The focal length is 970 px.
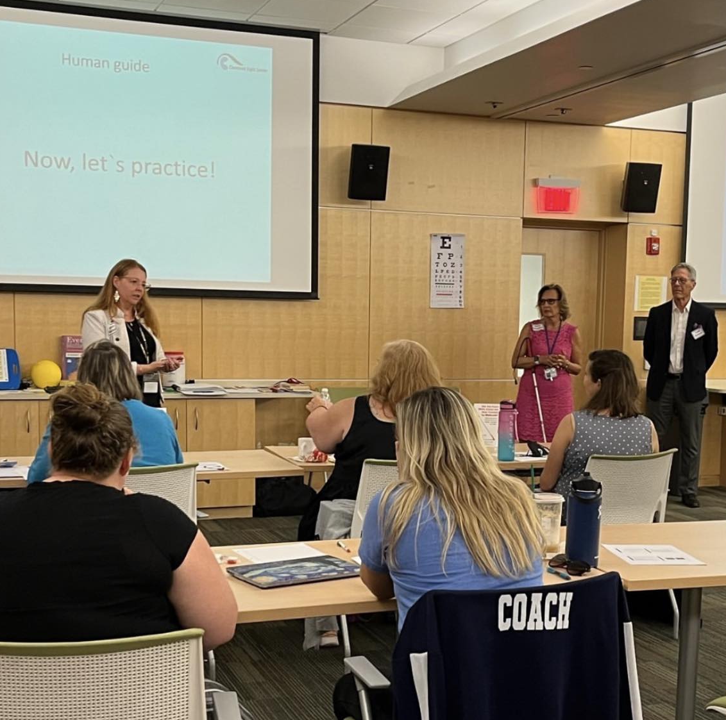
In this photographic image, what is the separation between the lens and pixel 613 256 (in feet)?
27.4

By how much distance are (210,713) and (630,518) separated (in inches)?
95.1

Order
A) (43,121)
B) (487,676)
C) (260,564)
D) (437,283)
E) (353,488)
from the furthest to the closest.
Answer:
(437,283) → (43,121) → (353,488) → (260,564) → (487,676)

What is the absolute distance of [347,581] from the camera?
2.58 metres

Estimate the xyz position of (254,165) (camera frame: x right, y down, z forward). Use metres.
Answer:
(-0.79, -1.42, 7.08)

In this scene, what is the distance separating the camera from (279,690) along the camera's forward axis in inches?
148

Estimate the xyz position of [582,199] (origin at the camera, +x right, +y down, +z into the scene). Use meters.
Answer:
(1.82, -1.33, 8.03)

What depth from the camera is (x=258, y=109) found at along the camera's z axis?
707 centimetres

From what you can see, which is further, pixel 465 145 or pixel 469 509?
pixel 465 145

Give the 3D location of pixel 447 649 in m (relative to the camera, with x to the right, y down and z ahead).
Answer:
(0.16, 0.56, 1.87)

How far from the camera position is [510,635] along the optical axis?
1.90 metres

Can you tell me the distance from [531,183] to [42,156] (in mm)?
3786

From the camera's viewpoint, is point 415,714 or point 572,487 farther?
point 572,487

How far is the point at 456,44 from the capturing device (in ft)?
24.5

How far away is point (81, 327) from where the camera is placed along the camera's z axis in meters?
6.36

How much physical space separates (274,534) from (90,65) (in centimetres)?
341

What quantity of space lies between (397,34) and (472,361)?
2.60m

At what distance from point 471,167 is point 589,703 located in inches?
241

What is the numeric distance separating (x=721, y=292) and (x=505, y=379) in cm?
214

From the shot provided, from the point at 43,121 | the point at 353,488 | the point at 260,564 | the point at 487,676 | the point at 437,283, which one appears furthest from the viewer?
the point at 437,283

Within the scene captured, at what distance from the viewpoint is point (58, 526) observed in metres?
1.84

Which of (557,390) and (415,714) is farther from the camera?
(557,390)

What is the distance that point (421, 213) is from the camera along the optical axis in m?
7.60
